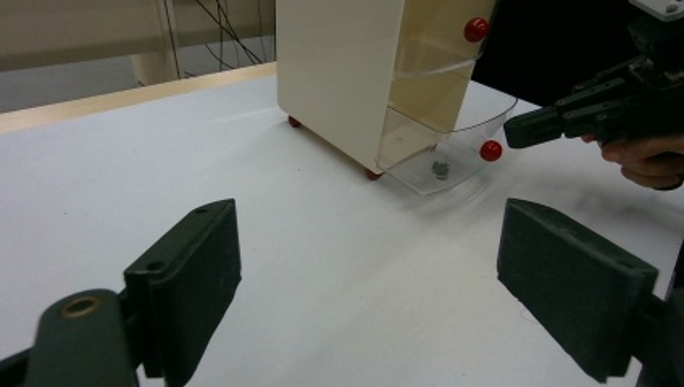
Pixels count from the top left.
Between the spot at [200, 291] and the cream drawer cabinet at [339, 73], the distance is 26 centimetres.
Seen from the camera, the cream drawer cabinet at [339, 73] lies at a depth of 30 centimetres.
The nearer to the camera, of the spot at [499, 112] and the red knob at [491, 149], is the red knob at [491, 149].
